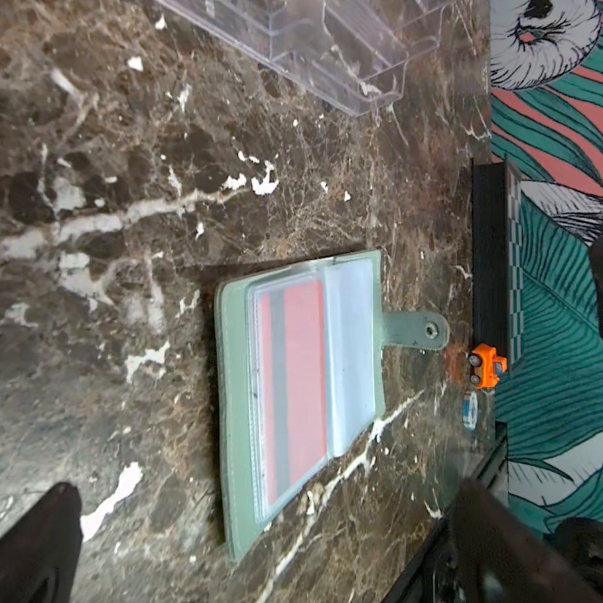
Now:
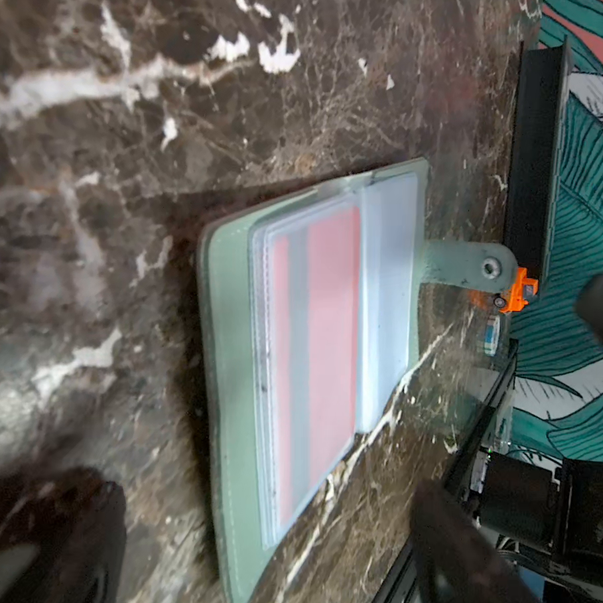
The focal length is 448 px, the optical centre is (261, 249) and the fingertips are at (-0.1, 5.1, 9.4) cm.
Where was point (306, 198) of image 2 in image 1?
[283, 272]
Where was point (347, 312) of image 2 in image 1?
[316, 355]
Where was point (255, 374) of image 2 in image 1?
[249, 384]
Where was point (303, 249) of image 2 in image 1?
[281, 304]
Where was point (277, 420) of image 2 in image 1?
[265, 423]
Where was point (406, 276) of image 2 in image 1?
[368, 338]
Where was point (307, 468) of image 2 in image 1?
[288, 467]
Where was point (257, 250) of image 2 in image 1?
[250, 301]
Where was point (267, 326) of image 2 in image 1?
[257, 352]
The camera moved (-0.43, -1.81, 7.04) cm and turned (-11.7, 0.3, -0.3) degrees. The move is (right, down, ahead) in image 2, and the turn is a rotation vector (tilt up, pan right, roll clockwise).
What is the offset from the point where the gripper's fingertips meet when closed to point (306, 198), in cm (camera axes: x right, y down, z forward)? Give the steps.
Same point in image 1: (283, 272)
Lens distortion: small
With the camera's turn undone = (283, 272) rotated by (11.7, -0.3, 0.3) degrees = (281, 180)
Shift in x = 281 − 306 = -25 px
Pixels from centre = 281 − 261 = 20 px
Depth = (focal length × move right − pixels from centre × move ahead) ÷ shift = (448 × (-0.43) − 20 × 7.04) ÷ (-25) = (-192.64 − 140.8) ÷ (-25) = -333.44 ÷ (-25) = 13.3 cm
Right of the camera = (x − centre x) × depth ÷ focal length = (306 − 261) × 13.3 ÷ 448 = 1.3 cm
Down from the camera = (y − centre y) × depth ÷ focal length = (198 − 249) × 13.3 ÷ 448 = -1.5 cm
Offset = (right, down, depth) − fingertips = (1.3, -1.5, 13.3) − (-0.1, 5.1, 9.4) = (1.4, -6.6, 3.9) cm
Between the fingers? no
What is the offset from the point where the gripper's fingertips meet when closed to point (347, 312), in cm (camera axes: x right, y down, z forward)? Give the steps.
Same point in image 1: (316, 355)
Lens distortion: small, but non-square pixels can throw off triangulation
Depth by eye ≈ 16.2 cm
Right of the camera ≈ 3.1 cm
Down from the camera ≈ 2.1 cm
Offset = (right, down, depth) − fingertips = (3.1, 2.1, 16.2) − (-0.1, 5.1, 9.4) = (3.2, -3.0, 6.8) cm
Between the fingers? no
